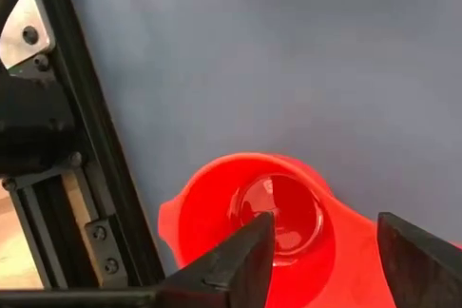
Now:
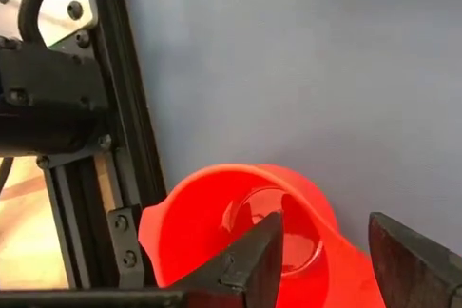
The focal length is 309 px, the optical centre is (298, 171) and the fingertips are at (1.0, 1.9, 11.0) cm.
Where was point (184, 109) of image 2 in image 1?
[149, 120]
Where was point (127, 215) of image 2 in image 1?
[105, 225]
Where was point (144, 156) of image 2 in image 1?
[113, 168]
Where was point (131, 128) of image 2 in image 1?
[99, 143]
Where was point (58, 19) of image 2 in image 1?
[11, 42]
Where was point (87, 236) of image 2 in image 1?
[62, 249]
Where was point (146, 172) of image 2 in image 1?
[118, 183]
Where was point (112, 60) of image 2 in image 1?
[73, 80]
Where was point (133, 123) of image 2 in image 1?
[100, 137]
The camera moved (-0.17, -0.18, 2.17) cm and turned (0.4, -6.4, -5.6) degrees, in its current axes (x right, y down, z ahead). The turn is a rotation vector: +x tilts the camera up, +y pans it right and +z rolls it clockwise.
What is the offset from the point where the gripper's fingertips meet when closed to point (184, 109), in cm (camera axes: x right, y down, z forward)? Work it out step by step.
Same point in image 1: (149, 120)
Lens distortion: small, but the parallax is too slight for a reliable depth
Depth ≈ 17.4 cm
Right of the camera = (x - centre x) × depth / focal length = (184 - 298) × 17.4 / 309 = -6.4 cm
Down from the camera = (y - centre y) × depth / focal length = (109 - 171) × 17.4 / 309 = -3.5 cm
Offset = (right, down, depth) - fingertips = (-6.4, -3.5, 17.4) - (1.0, 1.9, 11.0) = (-7.4, -5.4, 6.4) cm
Between the fingers? no
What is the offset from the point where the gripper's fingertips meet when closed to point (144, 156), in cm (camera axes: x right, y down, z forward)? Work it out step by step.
Same point in image 1: (113, 168)
Lens distortion: small
Without the rotation = (113, 168) rotated by (-0.4, 6.4, 5.6) degrees = (158, 155)
Parallax in x = 158 - 144 = 14 px
Pixels from centre = 158 - 298 = -140 px
Depth = (focal length × move right - pixels from centre × move ahead) / parallax = (309 × (-0.17) - (-140) × 2.17) / 14 = (-52.53 - (-303.8)) / 14 = 251.27 / 14 = 17.9 cm
Right of the camera = (x - centre x) × depth / focal length = (144 - 298) × 17.9 / 309 = -8.9 cm
Down from the camera = (y - centre y) × depth / focal length = (156 - 171) × 17.9 / 309 = -0.9 cm
Offset = (right, down, depth) - fingertips = (-8.9, -0.9, 17.9) - (1.0, 1.9, 11.0) = (-9.9, -2.8, 6.9) cm
Between the fingers? no
